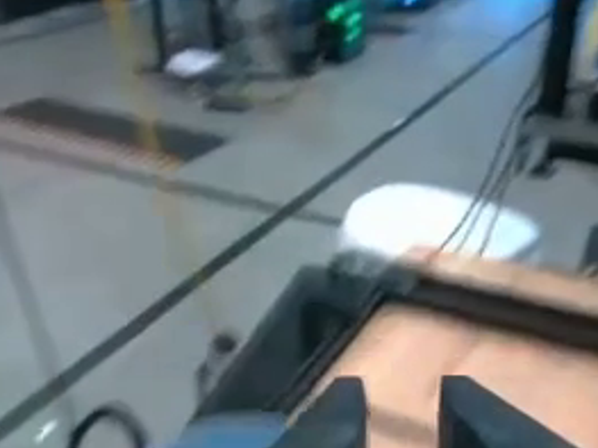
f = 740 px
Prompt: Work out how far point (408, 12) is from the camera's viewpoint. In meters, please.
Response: 5.86 m

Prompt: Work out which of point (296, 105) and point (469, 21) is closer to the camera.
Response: point (296, 105)

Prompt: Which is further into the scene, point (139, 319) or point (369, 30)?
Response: point (369, 30)

